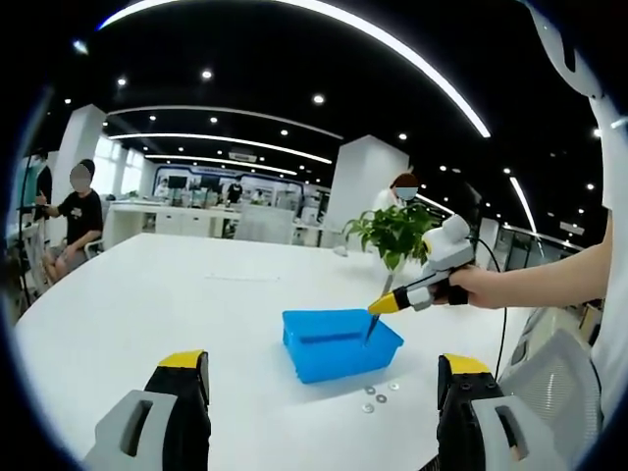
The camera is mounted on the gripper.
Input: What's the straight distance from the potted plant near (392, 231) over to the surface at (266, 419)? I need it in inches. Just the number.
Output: 27
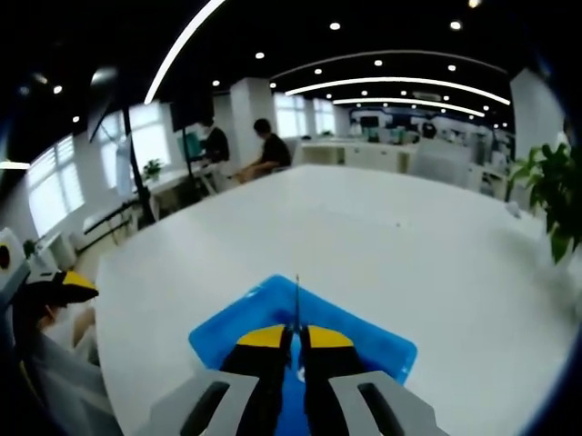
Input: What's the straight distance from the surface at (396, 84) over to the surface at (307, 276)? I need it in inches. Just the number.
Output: 210
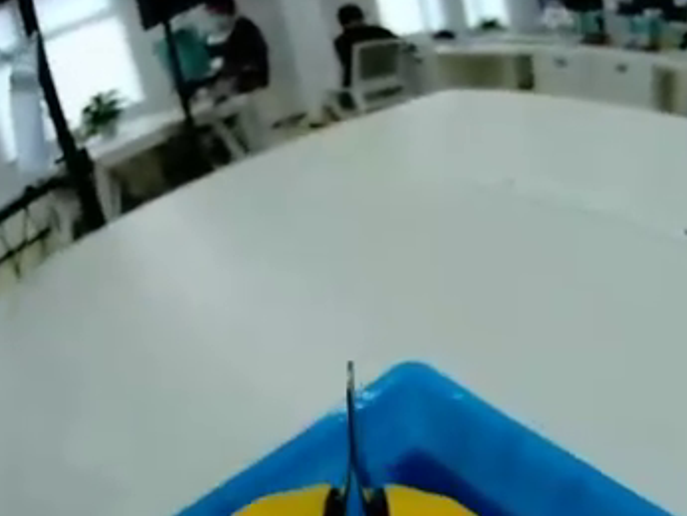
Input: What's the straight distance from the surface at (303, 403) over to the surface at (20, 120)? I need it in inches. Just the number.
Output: 32
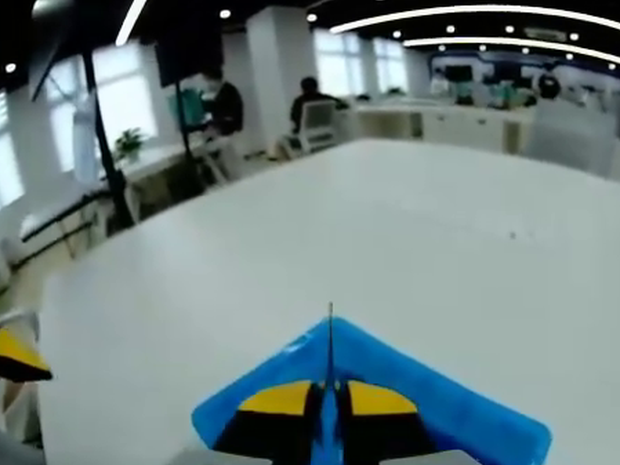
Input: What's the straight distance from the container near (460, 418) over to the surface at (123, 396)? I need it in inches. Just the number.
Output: 11
